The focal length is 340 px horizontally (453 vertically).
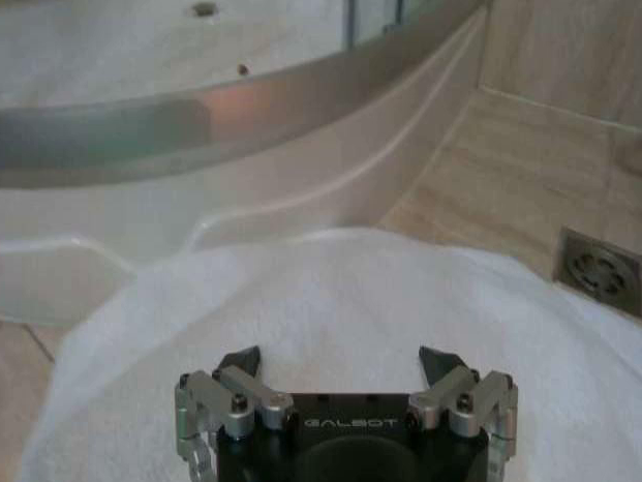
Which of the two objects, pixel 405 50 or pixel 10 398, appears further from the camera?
pixel 405 50

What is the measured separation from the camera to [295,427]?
0.419 feet

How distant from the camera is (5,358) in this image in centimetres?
30.8

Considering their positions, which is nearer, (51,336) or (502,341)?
(502,341)

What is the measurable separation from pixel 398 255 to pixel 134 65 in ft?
1.871

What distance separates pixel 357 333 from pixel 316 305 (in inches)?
1.39

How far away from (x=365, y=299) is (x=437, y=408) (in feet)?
0.455

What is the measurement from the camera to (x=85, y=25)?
0.701 meters

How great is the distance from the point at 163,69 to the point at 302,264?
1.540 feet

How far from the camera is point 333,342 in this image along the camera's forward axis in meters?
0.236

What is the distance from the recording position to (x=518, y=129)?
0.643 metres

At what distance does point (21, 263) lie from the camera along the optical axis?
0.292m

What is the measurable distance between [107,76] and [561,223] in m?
0.763

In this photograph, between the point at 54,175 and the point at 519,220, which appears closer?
the point at 54,175

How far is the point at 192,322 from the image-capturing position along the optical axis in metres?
0.270

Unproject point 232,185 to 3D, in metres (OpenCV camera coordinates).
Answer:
(-0.086, -0.040, 0.327)

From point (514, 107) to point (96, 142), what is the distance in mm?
730

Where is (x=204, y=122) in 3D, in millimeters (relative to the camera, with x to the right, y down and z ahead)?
(-106, -81, 307)

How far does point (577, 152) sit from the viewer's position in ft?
1.968

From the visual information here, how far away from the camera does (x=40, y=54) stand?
0.619 meters

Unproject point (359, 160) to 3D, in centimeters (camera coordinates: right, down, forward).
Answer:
(4.9, -7.6, 42.7)

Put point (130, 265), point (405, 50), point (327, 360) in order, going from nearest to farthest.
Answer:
point (327, 360)
point (130, 265)
point (405, 50)

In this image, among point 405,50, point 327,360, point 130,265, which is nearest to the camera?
point 327,360
